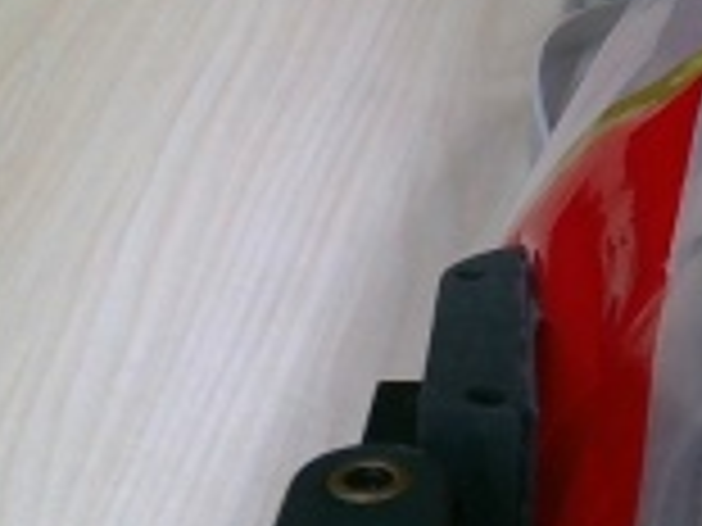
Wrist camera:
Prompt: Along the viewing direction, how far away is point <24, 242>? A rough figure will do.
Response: 0.40 m

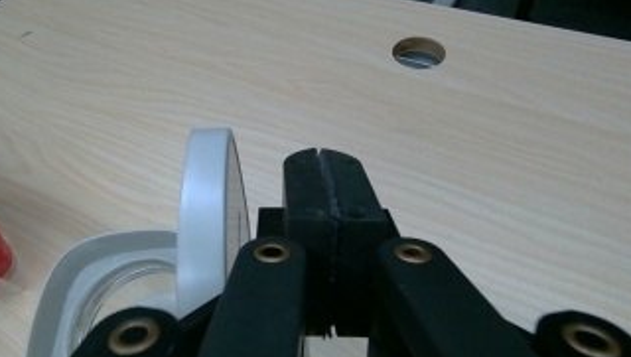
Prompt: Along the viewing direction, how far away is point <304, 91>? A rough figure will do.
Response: 0.39 m

